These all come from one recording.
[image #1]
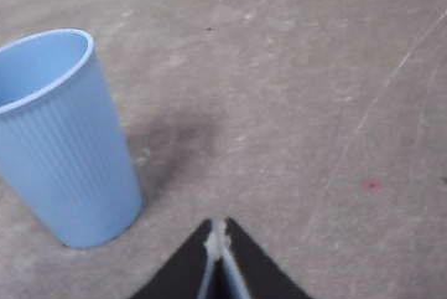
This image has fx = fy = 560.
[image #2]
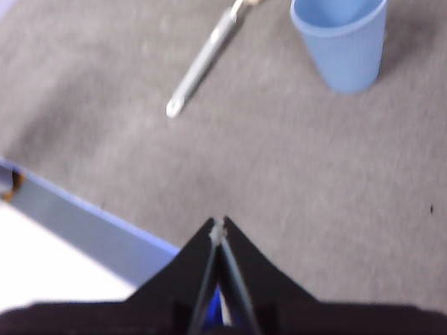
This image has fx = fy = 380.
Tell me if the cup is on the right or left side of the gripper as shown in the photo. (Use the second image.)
Right.
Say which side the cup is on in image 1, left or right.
Left.
